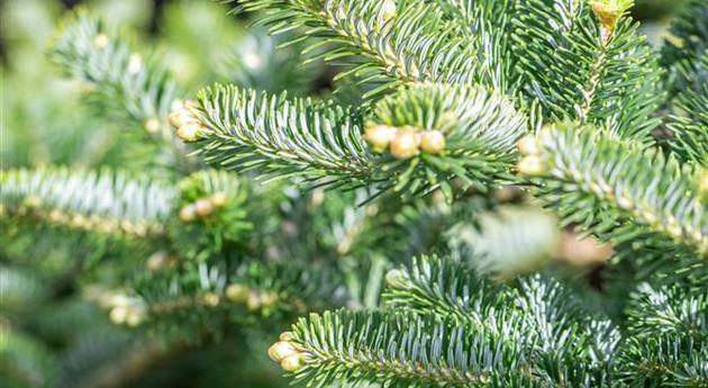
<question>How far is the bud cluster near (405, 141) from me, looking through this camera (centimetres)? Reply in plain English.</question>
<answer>The depth is 32.2 centimetres.</answer>
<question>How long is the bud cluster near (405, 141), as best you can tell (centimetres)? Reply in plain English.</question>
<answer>Around 2.2 centimetres, longest side.</answer>
